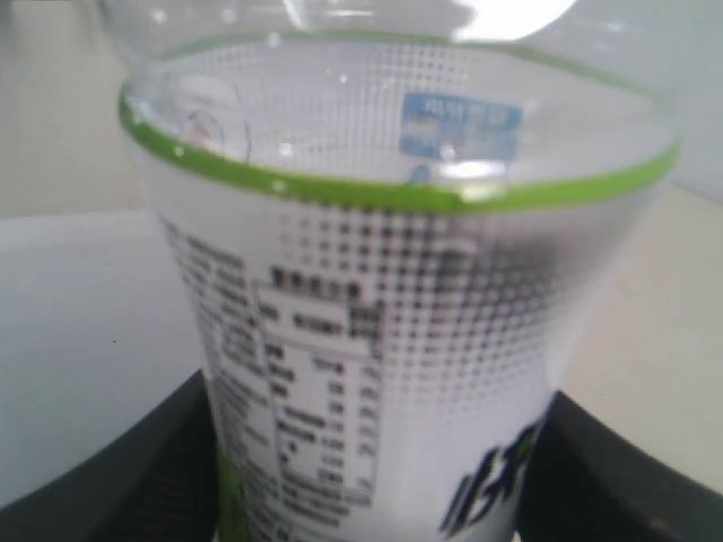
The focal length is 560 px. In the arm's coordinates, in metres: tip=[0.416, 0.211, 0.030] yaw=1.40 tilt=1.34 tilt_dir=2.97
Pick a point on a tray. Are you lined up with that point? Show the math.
Tray: pixel (78, 338)
Where the gripper would land if lowered vertically: below the picture
Error right in the picture ≈ -0.120 m
Error up in the picture ≈ 0.099 m
Picture right, in the arm's axes = (cos(yaw), sin(yaw)) = (cos(1.40), sin(1.40)) = (0.170, 0.985)
Picture up, in the arm's axes = (-sin(yaw), cos(yaw)) = (-0.985, 0.170)
Move = error right × picture right + error up × picture up = -0.120 × (0.170, 0.985) + 0.099 × (-0.985, 0.170) = (-0.118, -0.101) m
New position = tip + move = (0.416, 0.211) + (-0.118, -0.101) = (0.298, 0.110) m
Distance to move = √((-0.118)² + (-0.101)²) = 0.155 m
Lined up (within 0.02 m)? 0.155 ≥ 0.02, so no
